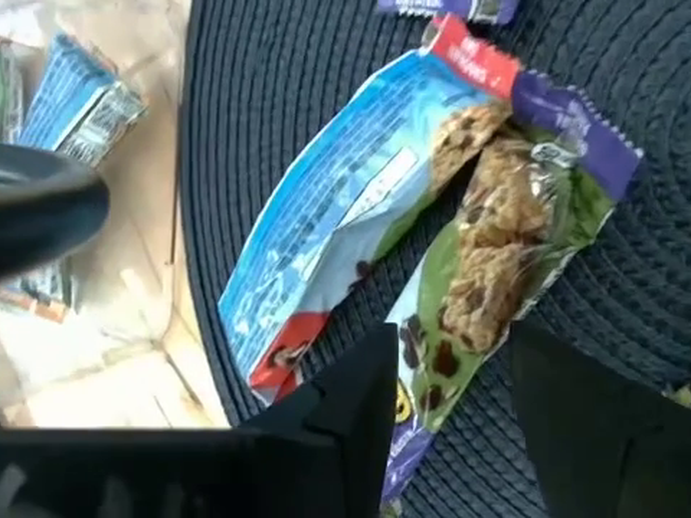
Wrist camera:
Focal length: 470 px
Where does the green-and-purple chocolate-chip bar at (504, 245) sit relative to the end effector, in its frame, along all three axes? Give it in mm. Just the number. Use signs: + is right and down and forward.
[11, -22, 7]
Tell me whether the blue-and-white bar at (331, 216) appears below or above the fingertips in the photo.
above
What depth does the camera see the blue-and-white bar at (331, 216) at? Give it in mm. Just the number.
123
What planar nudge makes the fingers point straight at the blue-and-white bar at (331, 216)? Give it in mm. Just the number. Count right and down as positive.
[-32, -25]
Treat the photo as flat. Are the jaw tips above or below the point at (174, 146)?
below
